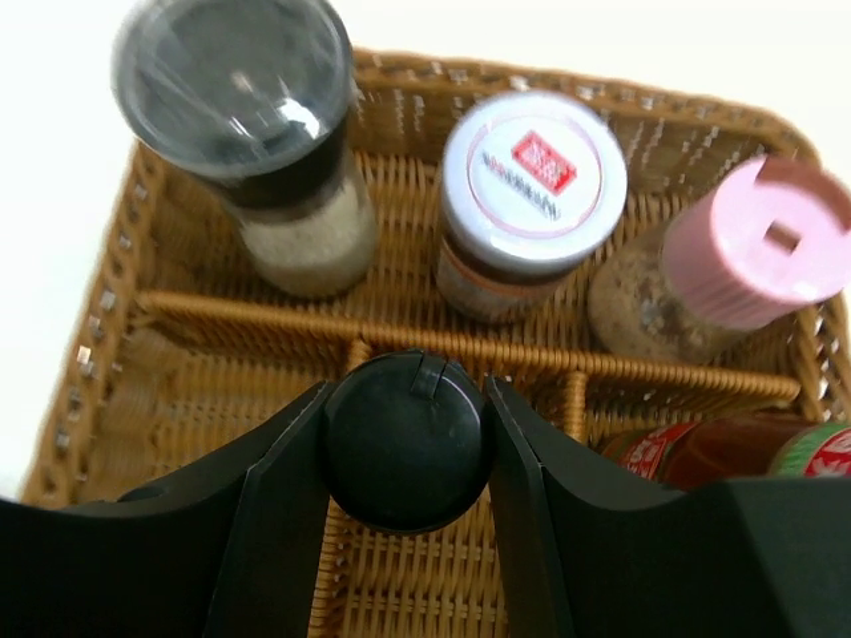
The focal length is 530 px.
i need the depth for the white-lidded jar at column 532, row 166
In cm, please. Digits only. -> 17.1
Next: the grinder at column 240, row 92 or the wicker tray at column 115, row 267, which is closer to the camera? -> grinder
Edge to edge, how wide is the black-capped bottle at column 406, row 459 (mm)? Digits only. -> 38
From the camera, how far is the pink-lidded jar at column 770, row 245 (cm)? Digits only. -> 15.3
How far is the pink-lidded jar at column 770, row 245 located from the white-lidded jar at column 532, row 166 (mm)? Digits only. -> 75
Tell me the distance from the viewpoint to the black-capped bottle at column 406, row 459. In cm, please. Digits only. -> 11.3
